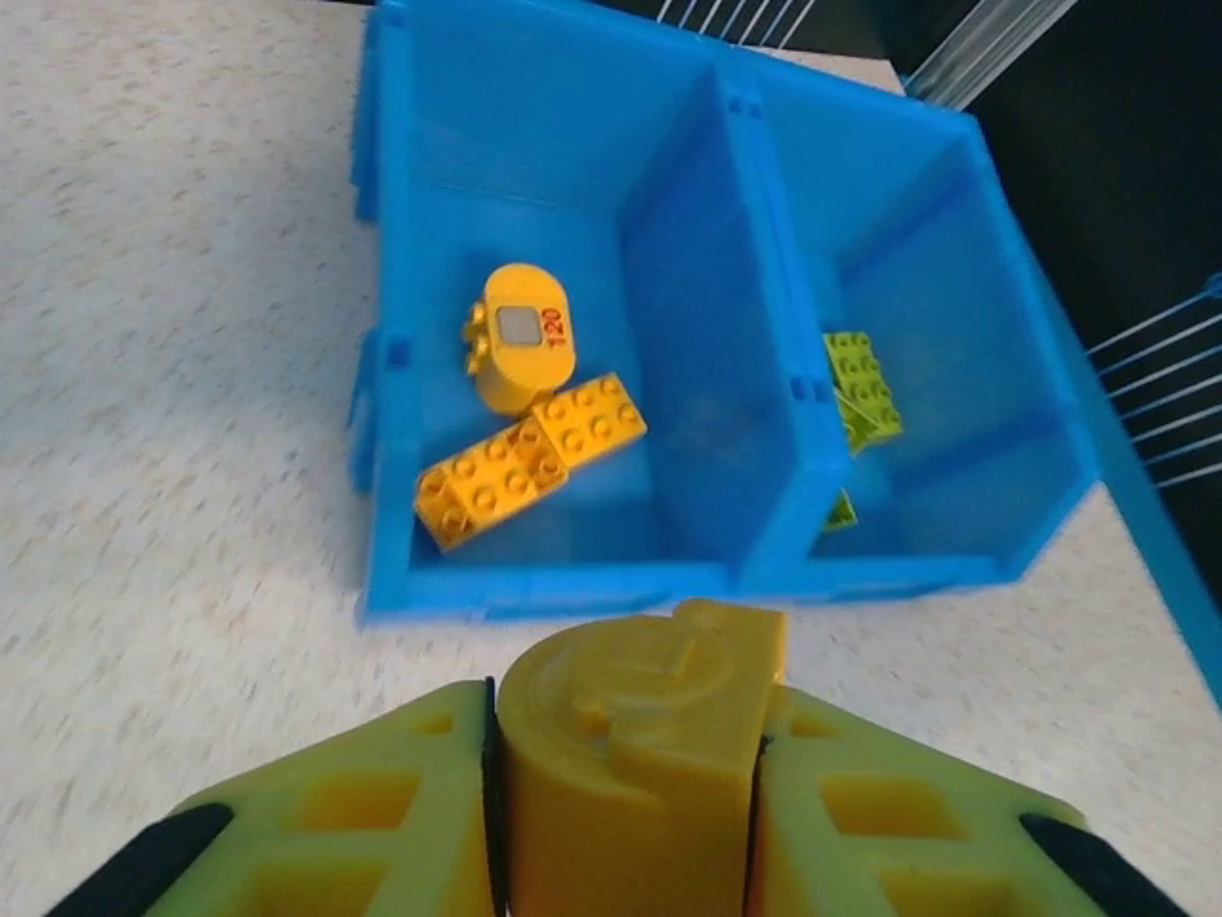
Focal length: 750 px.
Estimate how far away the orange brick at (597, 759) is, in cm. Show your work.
True size ≈ 2.5 cm
Edges: (506, 759), (757, 759)
Apparent size = 757 - 506 = 251 px
Distance = focal length × true size / apparent size = 750 × 2.5 / 251 = 7.5 cm
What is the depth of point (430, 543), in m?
0.307
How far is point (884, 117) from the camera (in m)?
0.368
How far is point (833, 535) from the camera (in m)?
0.395
